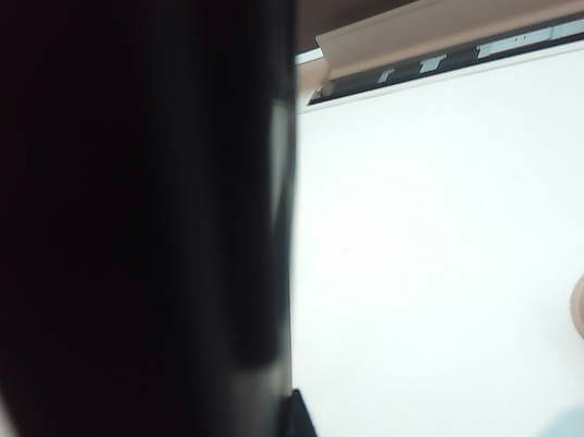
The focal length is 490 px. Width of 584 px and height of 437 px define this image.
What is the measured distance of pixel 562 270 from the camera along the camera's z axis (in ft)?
1.091

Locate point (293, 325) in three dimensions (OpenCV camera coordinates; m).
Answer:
(0.001, 0.095, 0.439)

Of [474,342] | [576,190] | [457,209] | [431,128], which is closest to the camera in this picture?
[474,342]

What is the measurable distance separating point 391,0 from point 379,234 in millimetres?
386

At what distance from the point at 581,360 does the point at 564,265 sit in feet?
0.233

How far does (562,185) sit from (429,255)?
115 millimetres

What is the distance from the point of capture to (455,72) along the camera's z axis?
576 mm

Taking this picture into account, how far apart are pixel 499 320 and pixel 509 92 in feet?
0.878

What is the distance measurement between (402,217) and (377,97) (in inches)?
9.38

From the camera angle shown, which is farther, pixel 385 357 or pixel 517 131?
pixel 517 131

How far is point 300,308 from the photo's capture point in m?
0.448

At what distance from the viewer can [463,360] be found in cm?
32.9

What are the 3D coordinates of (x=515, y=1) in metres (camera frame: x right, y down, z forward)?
(0.261, -0.254, 0.572)

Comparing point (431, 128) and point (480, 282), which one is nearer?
point (480, 282)

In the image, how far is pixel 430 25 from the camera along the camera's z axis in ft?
2.106

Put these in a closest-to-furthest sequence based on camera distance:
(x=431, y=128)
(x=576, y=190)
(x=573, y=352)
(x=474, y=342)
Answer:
(x=573, y=352), (x=474, y=342), (x=576, y=190), (x=431, y=128)

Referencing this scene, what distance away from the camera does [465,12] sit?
1.998 feet

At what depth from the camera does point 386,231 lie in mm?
455

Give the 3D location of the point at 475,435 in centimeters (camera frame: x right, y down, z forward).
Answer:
(10.9, 12.9, 29.3)

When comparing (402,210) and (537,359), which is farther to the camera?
(402,210)

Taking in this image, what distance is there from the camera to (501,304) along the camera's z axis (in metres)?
0.341

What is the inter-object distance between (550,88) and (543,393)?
0.305 metres

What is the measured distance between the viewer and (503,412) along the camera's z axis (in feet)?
0.961
